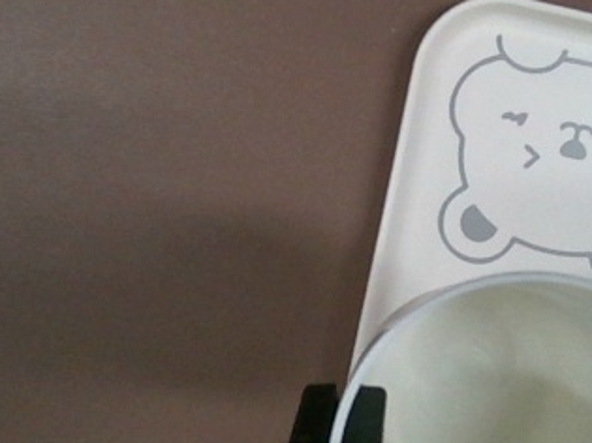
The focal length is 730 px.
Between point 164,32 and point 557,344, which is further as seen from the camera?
point 164,32

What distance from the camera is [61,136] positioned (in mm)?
300

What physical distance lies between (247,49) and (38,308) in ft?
0.437

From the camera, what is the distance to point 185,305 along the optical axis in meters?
0.302

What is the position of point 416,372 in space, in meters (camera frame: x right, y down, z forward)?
(0.034, 0.043, 0.206)

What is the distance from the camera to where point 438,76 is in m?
0.279

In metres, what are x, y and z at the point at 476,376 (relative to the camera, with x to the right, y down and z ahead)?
(0.051, 0.044, 0.204)

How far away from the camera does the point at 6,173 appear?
11.95 inches

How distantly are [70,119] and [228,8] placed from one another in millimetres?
76

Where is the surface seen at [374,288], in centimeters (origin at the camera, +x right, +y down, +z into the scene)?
(3.1, 2.6, 28.7)

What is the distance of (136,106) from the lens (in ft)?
0.971

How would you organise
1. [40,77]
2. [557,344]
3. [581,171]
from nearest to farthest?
1. [557,344]
2. [581,171]
3. [40,77]

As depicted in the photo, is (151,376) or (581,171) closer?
(581,171)

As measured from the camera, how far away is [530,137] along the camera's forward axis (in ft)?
0.914

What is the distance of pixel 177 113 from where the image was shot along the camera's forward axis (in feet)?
0.966

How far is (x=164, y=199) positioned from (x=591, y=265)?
17.3 centimetres

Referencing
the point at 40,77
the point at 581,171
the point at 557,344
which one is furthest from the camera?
the point at 40,77

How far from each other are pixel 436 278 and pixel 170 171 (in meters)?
0.114

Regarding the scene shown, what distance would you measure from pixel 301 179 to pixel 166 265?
0.064 metres

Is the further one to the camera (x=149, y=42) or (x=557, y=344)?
(x=149, y=42)

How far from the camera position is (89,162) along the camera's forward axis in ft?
0.984

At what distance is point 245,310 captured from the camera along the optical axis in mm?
300

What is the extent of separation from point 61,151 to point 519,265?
18.8cm
